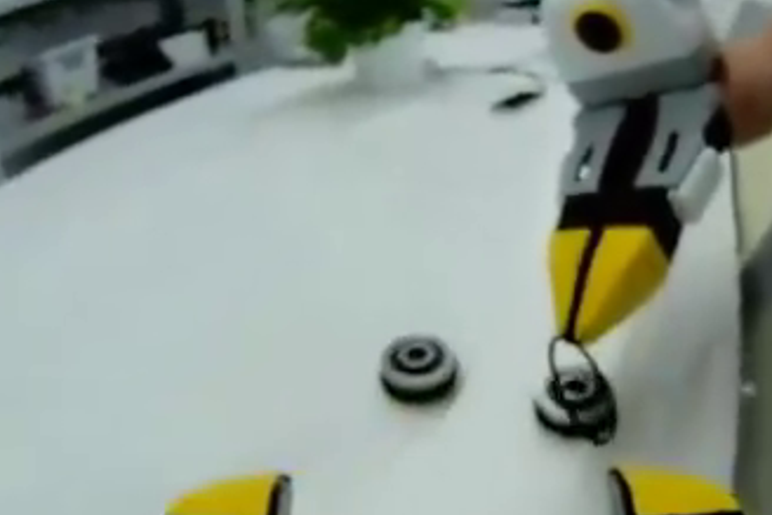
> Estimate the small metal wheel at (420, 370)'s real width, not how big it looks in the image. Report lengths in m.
Looks like 0.042 m.
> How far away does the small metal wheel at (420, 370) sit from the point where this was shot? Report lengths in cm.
Close to 25.9 cm.
